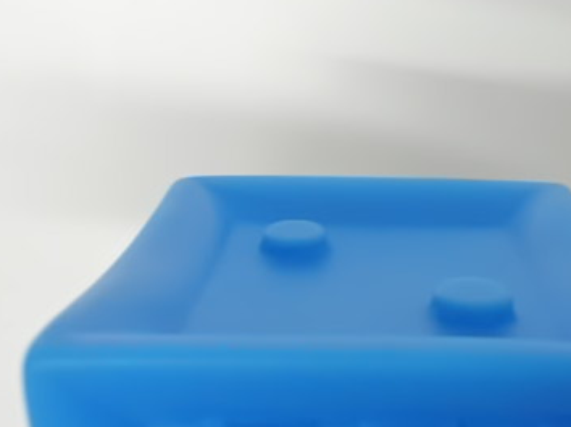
(1) Let me know the depth of the surface at (142, 382).
Solution: About 7.0 cm from the camera.
(2) Which is closer: the surface at (229, 31), the surface at (244, 411)?
Solution: That would be the surface at (244, 411).
(3) The surface at (357, 208) or the surface at (358, 171): which one is farther away from the camera?
Solution: The surface at (358, 171) is farther.
